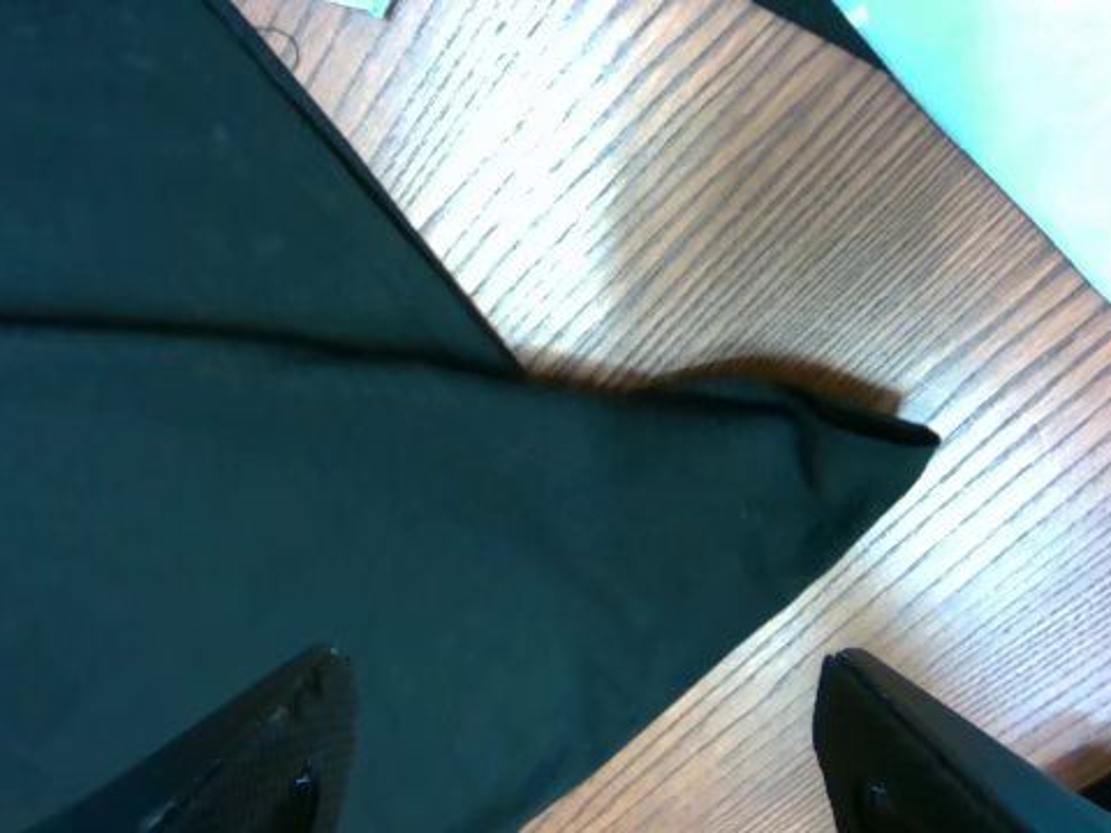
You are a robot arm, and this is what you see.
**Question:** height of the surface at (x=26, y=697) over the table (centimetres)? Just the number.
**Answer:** 0.0

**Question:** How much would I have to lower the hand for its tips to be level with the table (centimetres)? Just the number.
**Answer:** 18.4

